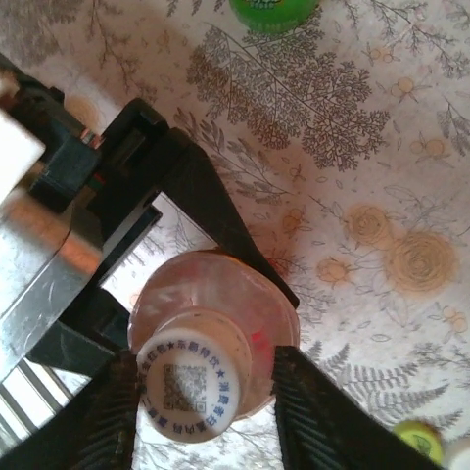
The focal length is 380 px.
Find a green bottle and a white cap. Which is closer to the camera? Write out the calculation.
Green bottle: at (272, 17), depth ≈ 25.1 cm
White cap: at (190, 374), depth ≈ 9.1 cm
Depths: 9.1 < 25.1
Closer: white cap
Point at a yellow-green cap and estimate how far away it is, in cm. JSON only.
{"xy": [418, 435], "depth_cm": 24.3}
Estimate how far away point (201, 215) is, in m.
0.139
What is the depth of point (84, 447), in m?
0.055
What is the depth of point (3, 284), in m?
0.077
